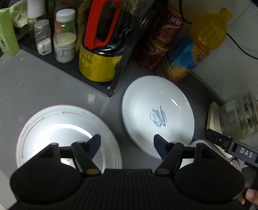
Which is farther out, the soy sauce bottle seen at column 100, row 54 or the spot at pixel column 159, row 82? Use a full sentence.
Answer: Checking the soy sauce bottle seen at column 100, row 54 against the spot at pixel column 159, row 82, the farther from the camera turns out to be the spot at pixel column 159, row 82.
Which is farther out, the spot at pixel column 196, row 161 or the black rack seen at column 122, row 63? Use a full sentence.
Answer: Checking the spot at pixel column 196, row 161 against the black rack seen at column 122, row 63, the farther from the camera turns out to be the black rack seen at column 122, row 63.
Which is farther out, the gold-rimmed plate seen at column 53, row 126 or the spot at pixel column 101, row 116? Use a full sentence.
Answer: Checking the gold-rimmed plate seen at column 53, row 126 against the spot at pixel column 101, row 116, the farther from the camera turns out to be the spot at pixel column 101, row 116.
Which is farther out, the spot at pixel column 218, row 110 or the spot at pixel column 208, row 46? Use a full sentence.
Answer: Checking the spot at pixel column 218, row 110 against the spot at pixel column 208, row 46, the farther from the camera turns out to be the spot at pixel column 218, row 110.
